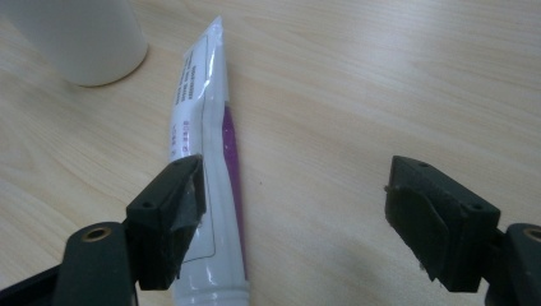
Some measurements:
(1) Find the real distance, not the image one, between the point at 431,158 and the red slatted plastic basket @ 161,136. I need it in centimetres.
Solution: No red slatted plastic basket in view, so I can't say.
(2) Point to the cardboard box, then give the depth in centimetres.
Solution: I can't find the cardboard box in this picture.
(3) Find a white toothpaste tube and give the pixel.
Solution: 204,128
